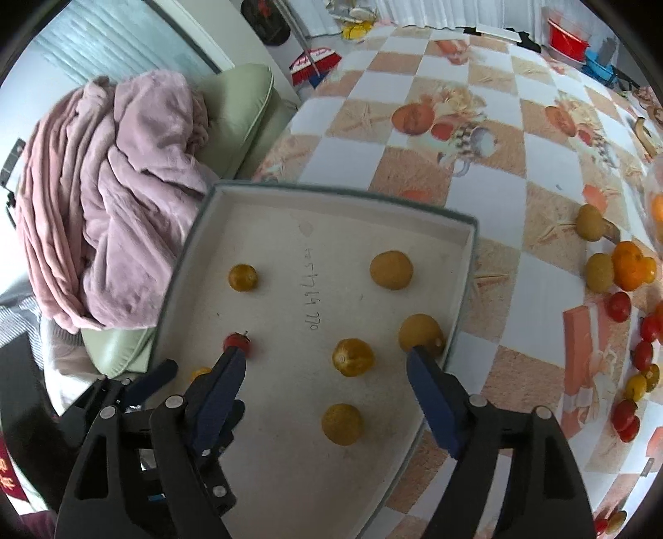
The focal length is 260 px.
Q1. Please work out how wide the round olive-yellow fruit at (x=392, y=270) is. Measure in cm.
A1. 2.5

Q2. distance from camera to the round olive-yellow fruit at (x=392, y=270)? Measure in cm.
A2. 14.1

